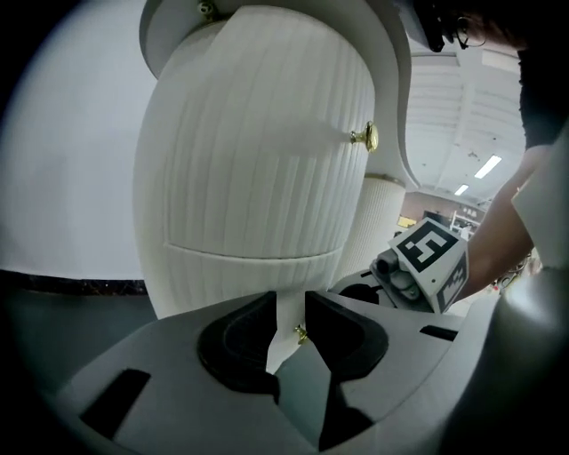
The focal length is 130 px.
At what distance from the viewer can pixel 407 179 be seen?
0.465 metres

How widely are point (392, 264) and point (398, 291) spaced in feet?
0.104

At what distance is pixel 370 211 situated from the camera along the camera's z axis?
1.981 feet

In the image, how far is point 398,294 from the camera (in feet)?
0.380

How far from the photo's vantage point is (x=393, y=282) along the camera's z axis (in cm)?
12.5

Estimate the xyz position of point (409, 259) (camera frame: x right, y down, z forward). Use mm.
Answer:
(138, 38, 120)

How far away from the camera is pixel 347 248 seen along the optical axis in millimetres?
680

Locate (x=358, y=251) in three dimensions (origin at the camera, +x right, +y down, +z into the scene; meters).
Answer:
(0.374, 0.134, 0.654)

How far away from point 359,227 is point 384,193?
21.1 centimetres

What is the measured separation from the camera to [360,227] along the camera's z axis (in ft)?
2.094

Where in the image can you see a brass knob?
(365, 136)

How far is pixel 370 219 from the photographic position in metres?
0.611

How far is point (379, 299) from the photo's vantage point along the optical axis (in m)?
0.132

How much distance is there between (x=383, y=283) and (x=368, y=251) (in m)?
0.589
